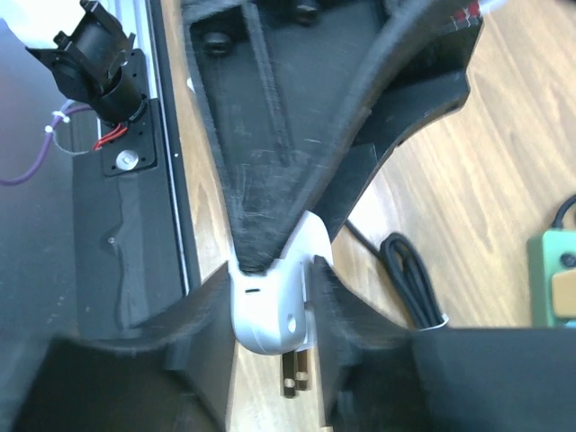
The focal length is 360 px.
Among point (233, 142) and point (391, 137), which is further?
point (391, 137)

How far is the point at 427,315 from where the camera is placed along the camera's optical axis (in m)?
0.335

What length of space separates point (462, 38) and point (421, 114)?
0.121 feet

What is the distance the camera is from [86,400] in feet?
0.119

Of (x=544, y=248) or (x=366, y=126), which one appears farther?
(x=544, y=248)

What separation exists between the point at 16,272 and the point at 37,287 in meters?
0.037

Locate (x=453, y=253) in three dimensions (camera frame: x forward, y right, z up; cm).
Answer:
(37.9, 17.5, -3.7)

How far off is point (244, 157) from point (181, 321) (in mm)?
56

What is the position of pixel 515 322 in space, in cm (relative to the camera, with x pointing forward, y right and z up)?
(35.0, 22.5, -10.4)

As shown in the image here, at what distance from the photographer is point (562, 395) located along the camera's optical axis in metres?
0.030

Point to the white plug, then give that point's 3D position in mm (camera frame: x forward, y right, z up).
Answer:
(274, 311), at (113, -5, -30)

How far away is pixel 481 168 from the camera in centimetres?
40.7

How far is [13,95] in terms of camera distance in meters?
0.520

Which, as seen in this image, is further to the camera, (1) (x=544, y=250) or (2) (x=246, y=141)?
(1) (x=544, y=250)

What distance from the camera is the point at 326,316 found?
0.280ft

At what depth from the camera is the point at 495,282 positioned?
0.365m

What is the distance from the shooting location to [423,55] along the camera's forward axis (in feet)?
0.515

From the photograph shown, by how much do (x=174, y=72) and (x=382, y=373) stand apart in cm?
54.5
